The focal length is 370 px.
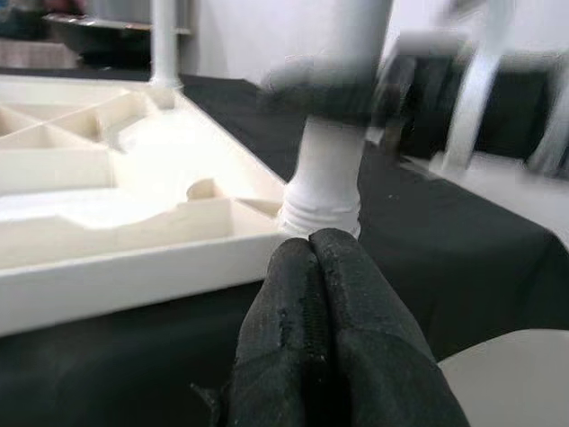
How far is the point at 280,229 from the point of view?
22.8 centimetres

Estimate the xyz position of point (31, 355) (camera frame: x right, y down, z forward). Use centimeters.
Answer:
(-12.2, 6.8, 17.7)

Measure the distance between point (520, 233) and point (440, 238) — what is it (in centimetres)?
9.9

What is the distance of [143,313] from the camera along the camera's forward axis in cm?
20.7

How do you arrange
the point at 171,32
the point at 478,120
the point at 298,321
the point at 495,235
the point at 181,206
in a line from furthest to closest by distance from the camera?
the point at 171,32
the point at 495,235
the point at 181,206
the point at 478,120
the point at 298,321

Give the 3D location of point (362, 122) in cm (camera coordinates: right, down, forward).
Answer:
(4.0, -4.7, 18.9)

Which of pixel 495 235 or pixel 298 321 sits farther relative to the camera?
pixel 495 235

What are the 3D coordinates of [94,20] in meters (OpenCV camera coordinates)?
(-0.474, -0.483, 0.916)

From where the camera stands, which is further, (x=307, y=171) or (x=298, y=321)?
(x=307, y=171)

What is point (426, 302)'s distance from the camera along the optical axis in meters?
0.307

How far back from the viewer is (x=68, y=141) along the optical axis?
1.126 feet

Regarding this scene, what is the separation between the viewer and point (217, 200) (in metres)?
0.245

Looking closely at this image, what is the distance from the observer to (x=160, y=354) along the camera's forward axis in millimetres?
191

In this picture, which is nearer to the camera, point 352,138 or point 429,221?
point 352,138

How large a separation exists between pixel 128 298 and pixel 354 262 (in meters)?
0.165

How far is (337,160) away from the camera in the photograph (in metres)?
0.214

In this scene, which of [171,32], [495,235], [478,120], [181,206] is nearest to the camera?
[478,120]

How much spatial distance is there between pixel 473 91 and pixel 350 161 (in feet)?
0.248

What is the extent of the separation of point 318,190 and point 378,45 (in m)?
0.086

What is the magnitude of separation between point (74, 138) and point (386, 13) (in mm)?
293

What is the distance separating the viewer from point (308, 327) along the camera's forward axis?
0.062m

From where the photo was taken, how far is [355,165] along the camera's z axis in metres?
0.224

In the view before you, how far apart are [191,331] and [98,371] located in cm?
4.8
